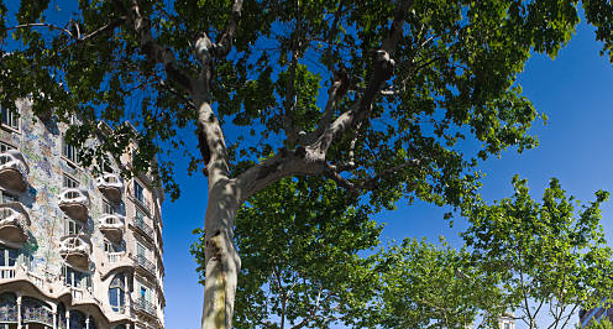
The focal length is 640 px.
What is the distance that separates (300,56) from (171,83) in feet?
8.17

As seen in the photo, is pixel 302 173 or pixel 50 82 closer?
pixel 302 173

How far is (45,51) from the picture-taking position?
1142 centimetres

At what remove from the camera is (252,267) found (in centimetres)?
2661

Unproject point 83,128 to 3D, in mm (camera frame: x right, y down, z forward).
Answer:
(-4245, -694, 12011)

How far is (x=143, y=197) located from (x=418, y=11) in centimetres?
3395

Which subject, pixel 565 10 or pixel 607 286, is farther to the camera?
pixel 607 286

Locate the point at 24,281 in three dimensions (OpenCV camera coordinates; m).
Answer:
(-12.33, 5.10, 27.37)

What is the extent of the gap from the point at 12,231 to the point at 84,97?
18.6 meters

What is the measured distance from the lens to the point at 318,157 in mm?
9363

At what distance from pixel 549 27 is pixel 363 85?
10.9 ft

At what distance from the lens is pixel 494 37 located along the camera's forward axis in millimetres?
11525

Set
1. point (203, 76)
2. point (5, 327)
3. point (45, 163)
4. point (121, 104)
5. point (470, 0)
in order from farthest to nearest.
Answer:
1. point (45, 163)
2. point (5, 327)
3. point (121, 104)
4. point (470, 0)
5. point (203, 76)

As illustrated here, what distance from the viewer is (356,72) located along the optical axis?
1293 centimetres

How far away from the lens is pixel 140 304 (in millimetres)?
37500

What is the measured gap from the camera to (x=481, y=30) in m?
11.6

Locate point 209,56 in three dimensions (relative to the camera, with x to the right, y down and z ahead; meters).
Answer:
(-1.48, -1.65, 9.70)

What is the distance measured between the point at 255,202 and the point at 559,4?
17999 mm

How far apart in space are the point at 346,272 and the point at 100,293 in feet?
44.3

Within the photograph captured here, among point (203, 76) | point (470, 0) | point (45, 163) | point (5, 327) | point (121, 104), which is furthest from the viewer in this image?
point (45, 163)

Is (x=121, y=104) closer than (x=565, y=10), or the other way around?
(x=565, y=10)

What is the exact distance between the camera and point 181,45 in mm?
12692

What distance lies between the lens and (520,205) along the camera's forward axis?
29.4 m
